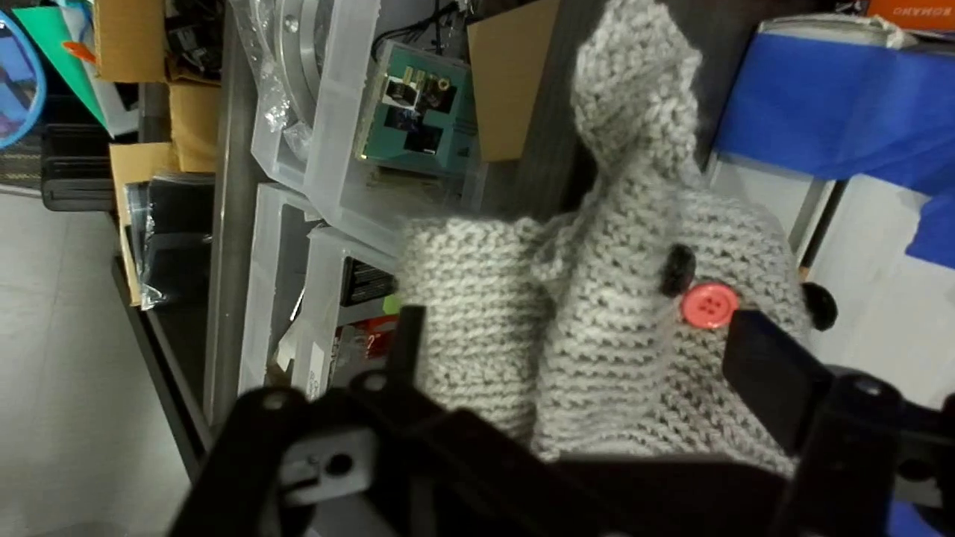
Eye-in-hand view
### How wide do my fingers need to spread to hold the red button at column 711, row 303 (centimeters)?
Side to side, the width of the red button at column 711, row 303 is about 1.9 cm.

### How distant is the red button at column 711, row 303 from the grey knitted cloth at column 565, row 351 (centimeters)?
The distance of the grey knitted cloth at column 565, row 351 from the red button at column 711, row 303 is about 5.9 cm.

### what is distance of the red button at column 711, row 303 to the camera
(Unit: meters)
The red button at column 711, row 303 sits 0.192 m from the camera.

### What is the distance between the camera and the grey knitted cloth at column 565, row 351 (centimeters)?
The distance from the camera to the grey knitted cloth at column 565, row 351 is 17.4 cm.

